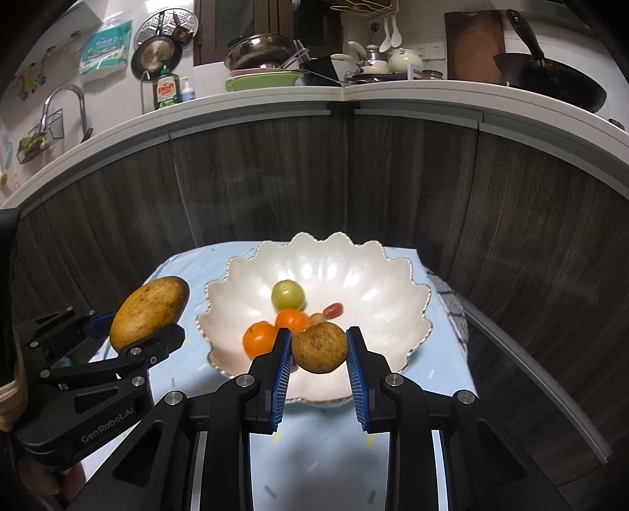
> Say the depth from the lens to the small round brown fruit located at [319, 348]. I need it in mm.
103 millimeters.
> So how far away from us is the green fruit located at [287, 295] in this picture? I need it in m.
0.32 meters.
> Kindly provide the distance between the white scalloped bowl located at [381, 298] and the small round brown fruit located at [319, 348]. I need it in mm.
252 millimeters.
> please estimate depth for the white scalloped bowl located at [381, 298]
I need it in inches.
13 inches.
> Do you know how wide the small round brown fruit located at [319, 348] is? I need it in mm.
26 millimeters.
